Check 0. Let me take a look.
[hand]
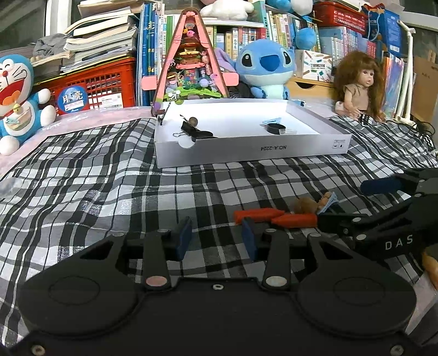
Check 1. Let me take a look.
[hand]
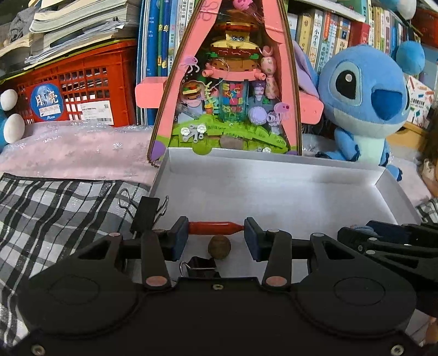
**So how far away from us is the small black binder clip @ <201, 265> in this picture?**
0.134 metres

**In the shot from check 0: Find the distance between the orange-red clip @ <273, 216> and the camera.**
0.169 metres

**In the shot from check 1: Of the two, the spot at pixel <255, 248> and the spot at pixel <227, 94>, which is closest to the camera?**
The spot at pixel <255, 248>

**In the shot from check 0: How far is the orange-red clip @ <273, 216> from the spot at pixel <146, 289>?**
0.135 metres

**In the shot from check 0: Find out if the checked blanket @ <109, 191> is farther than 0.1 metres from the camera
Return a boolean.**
True

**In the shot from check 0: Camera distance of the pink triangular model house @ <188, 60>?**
0.395 metres

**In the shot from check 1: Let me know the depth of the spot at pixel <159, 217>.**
0.169 metres

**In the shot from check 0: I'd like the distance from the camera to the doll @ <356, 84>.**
0.473 metres

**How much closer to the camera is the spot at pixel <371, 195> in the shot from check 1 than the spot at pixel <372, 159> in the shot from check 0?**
0.058 metres

